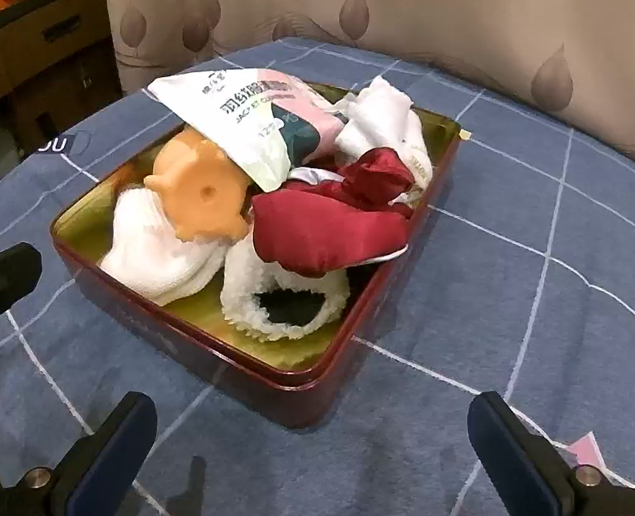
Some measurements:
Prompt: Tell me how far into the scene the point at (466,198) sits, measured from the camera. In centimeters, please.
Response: 27

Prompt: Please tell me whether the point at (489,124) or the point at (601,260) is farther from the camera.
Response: point at (489,124)

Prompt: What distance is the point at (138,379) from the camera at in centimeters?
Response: 17

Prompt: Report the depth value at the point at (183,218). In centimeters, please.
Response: 17

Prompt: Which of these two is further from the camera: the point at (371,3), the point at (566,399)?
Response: point at (371,3)

